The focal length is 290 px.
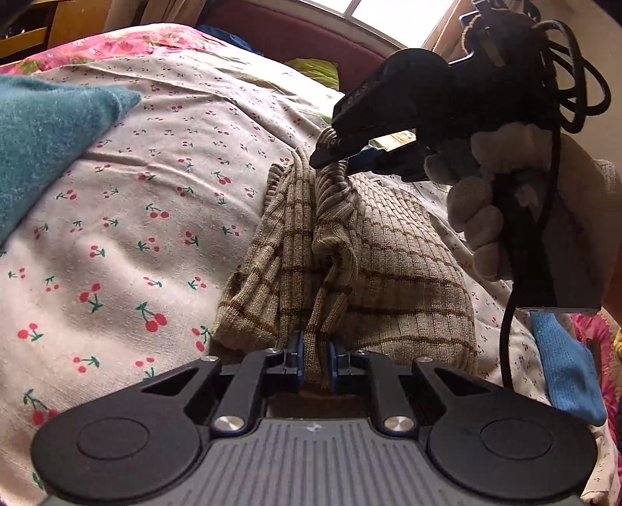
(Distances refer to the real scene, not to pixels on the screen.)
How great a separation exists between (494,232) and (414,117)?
0.084m

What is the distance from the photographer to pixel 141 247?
0.159 meters

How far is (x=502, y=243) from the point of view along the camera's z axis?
124mm

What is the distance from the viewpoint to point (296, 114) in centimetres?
45.1

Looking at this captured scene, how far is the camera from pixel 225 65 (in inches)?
18.99

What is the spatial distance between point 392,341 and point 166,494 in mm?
134

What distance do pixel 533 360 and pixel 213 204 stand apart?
466 mm

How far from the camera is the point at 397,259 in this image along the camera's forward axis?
0.189 meters

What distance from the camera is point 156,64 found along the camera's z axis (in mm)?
326

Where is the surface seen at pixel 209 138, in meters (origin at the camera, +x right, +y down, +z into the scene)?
(-0.107, -0.135, 0.263)

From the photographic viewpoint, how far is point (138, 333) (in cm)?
12.1

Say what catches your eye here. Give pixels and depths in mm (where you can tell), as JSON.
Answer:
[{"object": "cherry-print bedsheet", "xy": [136, 218], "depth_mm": 168}, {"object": "teal garment", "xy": [47, 129]}, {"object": "beige ribbed sweater", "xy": [389, 265], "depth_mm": 182}, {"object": "blue cloth", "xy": [564, 374]}]

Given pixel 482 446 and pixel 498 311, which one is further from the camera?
pixel 498 311

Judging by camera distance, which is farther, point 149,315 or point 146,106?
point 146,106

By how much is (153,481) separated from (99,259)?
0.462ft

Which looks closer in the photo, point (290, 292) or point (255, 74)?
point (290, 292)

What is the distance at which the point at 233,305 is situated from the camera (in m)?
0.149

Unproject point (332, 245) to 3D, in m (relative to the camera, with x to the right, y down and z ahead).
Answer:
(0.010, -0.013, 0.153)
